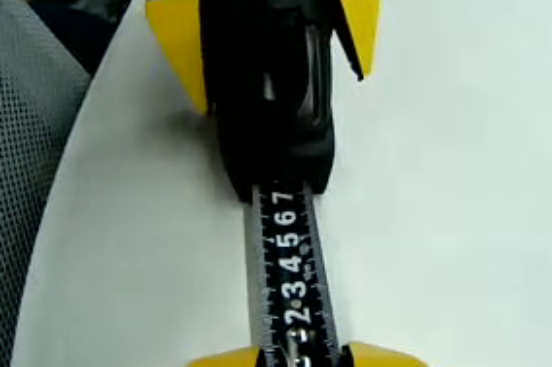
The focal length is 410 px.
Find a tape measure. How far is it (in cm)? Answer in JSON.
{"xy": [298, 344], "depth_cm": 11.9}
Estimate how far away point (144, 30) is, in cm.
29.0
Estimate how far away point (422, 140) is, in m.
0.193
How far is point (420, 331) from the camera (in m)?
0.130
